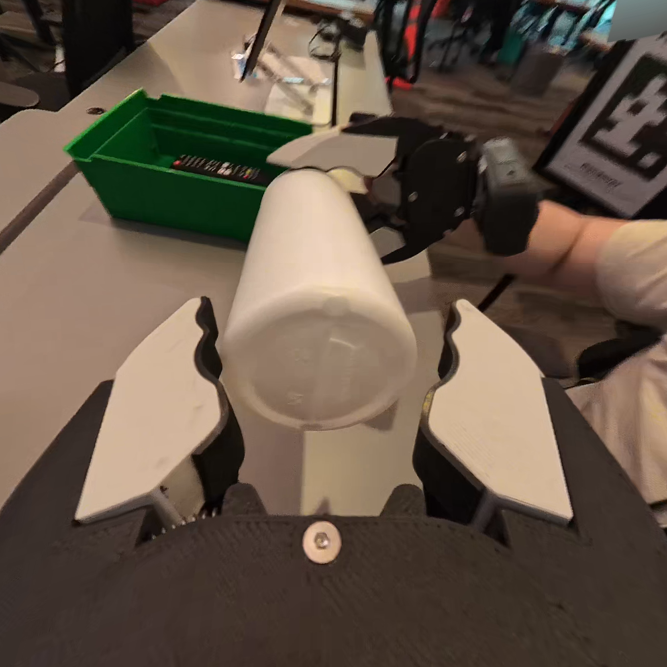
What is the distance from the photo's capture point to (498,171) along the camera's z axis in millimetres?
185

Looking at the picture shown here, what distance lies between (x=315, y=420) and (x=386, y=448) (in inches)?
9.45

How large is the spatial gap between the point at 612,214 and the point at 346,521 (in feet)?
2.84

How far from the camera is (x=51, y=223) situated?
439 mm

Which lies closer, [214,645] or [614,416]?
[214,645]

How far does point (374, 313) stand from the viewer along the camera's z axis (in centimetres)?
10.0

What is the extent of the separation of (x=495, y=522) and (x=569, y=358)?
5.455ft

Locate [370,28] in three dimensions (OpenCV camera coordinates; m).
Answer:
(0.166, -1.394, 1.404)

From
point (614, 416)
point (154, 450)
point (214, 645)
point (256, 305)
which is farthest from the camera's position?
point (614, 416)

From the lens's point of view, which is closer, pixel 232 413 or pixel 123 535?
pixel 123 535

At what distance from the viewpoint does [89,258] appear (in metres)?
0.42

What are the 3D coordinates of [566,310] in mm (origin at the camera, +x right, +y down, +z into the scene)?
(1126, -118, 1572)

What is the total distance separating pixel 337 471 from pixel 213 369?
25.7cm

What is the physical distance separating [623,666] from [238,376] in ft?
0.33

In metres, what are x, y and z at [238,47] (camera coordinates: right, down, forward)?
(-0.318, -0.948, 1.021)

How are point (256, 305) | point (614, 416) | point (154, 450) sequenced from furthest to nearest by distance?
point (614, 416)
point (256, 305)
point (154, 450)

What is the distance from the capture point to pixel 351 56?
45.57 inches

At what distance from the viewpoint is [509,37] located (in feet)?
11.82

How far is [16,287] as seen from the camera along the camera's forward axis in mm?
377

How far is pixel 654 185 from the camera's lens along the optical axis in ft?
1.92

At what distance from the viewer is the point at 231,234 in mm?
469

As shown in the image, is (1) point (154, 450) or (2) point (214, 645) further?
(1) point (154, 450)

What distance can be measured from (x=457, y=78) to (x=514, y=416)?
172.28 inches
